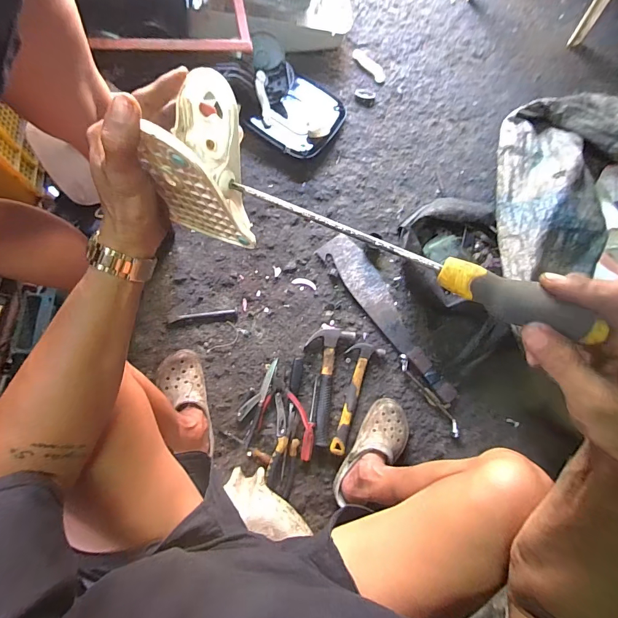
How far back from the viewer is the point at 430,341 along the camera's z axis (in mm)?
958

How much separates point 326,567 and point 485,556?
8.38 inches

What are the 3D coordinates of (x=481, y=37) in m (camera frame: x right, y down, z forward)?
(0.588, -0.927, 1.211)

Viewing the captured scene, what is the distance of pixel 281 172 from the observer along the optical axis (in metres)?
1.019

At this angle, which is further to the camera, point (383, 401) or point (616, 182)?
point (616, 182)

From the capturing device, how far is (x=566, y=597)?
12.15 inches

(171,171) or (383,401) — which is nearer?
(171,171)

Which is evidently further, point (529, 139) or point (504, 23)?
point (504, 23)

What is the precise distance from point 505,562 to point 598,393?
0.269 meters

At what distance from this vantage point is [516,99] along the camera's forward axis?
1.151 m

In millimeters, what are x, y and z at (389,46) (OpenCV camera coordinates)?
(267, -868, 1173)

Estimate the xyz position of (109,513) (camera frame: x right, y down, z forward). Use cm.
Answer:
(-22.6, 23.1, 40.1)

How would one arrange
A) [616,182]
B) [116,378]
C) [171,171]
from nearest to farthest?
[171,171] < [116,378] < [616,182]

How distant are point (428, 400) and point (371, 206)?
0.557 meters

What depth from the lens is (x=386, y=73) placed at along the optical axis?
3.723ft

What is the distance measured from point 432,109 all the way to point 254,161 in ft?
1.962

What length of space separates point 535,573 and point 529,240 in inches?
26.34

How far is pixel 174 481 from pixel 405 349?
63.7 cm

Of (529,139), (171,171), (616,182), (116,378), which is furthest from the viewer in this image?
(616,182)

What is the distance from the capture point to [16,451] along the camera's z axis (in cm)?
29.4

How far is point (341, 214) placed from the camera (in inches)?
40.04

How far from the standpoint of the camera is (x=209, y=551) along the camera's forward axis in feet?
1.527

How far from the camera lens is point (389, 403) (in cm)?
86.7
